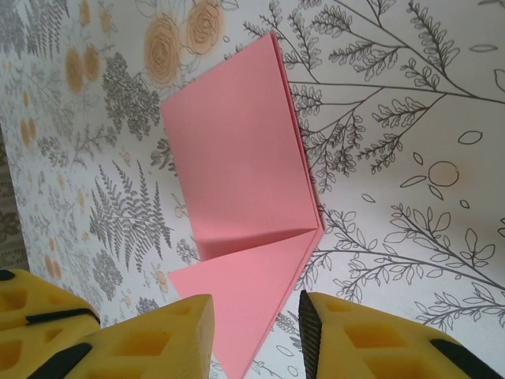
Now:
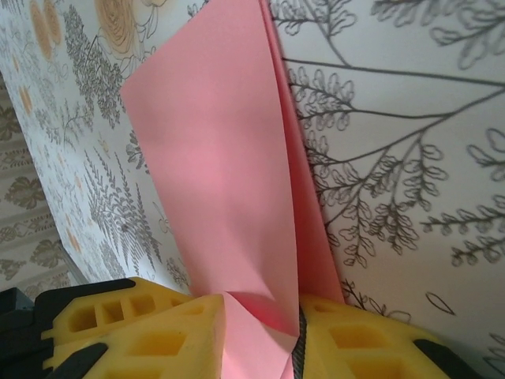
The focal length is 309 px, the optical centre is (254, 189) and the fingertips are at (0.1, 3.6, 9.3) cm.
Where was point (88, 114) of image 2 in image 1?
[114, 132]
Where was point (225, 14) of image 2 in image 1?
[250, 59]
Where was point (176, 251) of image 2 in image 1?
[189, 231]
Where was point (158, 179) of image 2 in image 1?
[183, 172]
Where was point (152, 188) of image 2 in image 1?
[174, 181]
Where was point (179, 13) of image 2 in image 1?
[217, 58]
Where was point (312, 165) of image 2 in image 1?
[301, 137]
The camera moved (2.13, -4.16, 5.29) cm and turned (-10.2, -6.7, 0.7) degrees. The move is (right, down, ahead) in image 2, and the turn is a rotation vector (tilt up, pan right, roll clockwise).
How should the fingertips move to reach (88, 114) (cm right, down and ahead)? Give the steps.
Match in image 1: (114, 132)
Lens distortion: small
Without the rotation = (114, 132) rotated by (10.2, 6.7, -0.7) degrees = (149, 78)
Shift in x = 149 − 88 = 61 px
Pixels from centre = 149 − 254 = -105 px
Depth = (focal length × move right − pixels from centre × move ahead) ÷ shift = (309 × 2.13 − (-105) × 5.29) ÷ 61 = (658.17 − (-555.45)) ÷ 61 = 1213.62 ÷ 61 = 19.9 cm
Right of the camera ≈ -10.9 cm
Down from the camera ≈ -4.9 cm
Offset = (right, down, depth) − fingertips = (-10.9, -4.9, 19.9) − (0.1, 3.6, 9.3) = (-11.0, -8.5, 10.6) cm
Between the fingers? no
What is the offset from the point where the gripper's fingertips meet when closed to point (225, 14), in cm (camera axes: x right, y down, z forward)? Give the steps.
Match in image 1: (250, 59)
Lens distortion: small
Without the rotation = (250, 59) rotated by (10.2, 6.7, -0.7) degrees = (286, -13)
Shift in x = 286 − 225 = 61 px
Pixels from centre = 286 − 254 = 32 px
Depth = (focal length × move right − pixels from centre × move ahead) ÷ shift = (309 × 2.13 − 32 × 5.29) ÷ 61 = (658.17 − 169.28) ÷ 61 = 488.89 ÷ 61 = 8.0 cm
Right of the camera = (x − centre x) × depth ÷ focal length = (225 − 254) × 8.0 ÷ 309 = -0.8 cm
Down from the camera = (y − centre y) × depth ÷ focal length = (14 − 189) × 8.0 ÷ 309 = -4.5 cm
Offset = (right, down, depth) − fingertips = (-0.8, -4.5, 8.0) − (0.1, 3.6, 9.3) = (-0.9, -8.1, -1.3) cm
Between the fingers? no
